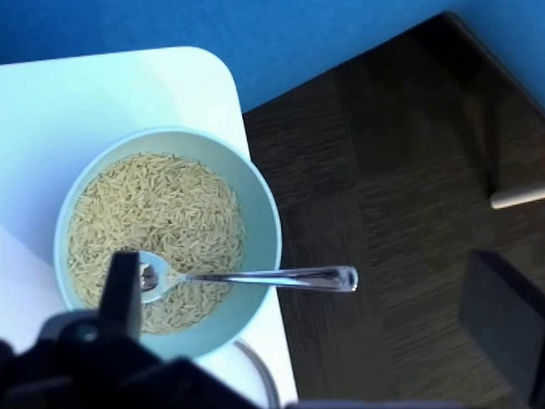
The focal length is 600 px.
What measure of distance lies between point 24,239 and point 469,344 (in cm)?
135.5

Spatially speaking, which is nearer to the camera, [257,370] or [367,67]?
[257,370]

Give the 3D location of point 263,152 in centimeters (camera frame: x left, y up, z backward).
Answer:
(2.1, 10.4, -120.7)

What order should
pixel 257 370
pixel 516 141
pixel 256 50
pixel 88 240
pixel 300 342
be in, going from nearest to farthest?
pixel 88 240 → pixel 257 370 → pixel 256 50 → pixel 300 342 → pixel 516 141

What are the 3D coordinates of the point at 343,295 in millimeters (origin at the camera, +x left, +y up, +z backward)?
(-150, -197, -1323)

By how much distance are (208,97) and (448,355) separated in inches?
48.26

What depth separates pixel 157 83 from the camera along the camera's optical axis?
435 mm

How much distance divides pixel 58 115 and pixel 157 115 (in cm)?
7.4

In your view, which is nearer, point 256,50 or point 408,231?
point 256,50

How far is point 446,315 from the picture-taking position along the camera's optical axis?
1491 mm

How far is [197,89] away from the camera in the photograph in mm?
453

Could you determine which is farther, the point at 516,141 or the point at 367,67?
the point at 516,141

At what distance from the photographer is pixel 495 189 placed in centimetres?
156.1

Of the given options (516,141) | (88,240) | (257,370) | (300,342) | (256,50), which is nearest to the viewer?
(88,240)

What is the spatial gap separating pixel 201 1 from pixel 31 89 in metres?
0.289

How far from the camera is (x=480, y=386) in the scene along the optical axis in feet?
5.130

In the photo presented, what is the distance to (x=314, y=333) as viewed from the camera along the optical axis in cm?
128.4

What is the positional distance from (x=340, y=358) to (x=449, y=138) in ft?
1.888

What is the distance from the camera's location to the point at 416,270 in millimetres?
1434

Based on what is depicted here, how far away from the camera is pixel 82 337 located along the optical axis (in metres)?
0.109

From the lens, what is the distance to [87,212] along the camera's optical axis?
0.369 m

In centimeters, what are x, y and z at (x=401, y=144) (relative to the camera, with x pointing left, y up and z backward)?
(-28.4, 13.5, -139.6)

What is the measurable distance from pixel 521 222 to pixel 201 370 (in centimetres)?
164.9
